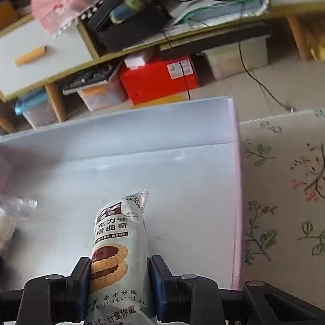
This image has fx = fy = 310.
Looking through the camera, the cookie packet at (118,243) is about 12.2 cm away.
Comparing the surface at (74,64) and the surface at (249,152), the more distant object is the surface at (74,64).
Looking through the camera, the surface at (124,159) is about 26.9 cm away.
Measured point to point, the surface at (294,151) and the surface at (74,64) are 82.0 cm apart.
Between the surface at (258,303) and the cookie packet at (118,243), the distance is 6.5 cm.
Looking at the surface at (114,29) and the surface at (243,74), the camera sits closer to the surface at (114,29).
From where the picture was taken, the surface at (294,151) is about 22.0 cm away.
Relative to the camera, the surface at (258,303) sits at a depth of 7.6 cm.
